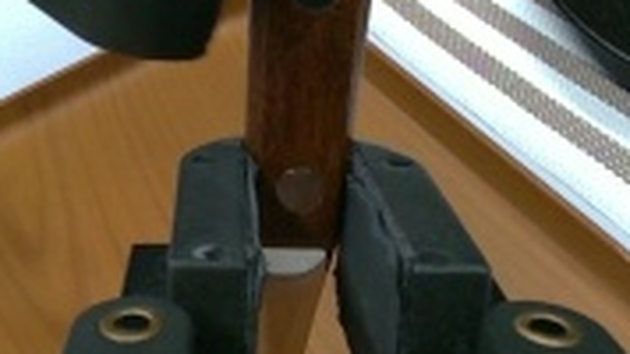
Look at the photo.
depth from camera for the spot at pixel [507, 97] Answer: 29cm
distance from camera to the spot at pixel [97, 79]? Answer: 31cm
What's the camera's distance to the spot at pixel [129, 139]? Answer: 29cm
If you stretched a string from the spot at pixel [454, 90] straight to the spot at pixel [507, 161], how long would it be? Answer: 5cm
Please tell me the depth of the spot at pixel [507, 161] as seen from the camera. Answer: 25cm
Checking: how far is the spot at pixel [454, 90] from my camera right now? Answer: 29cm
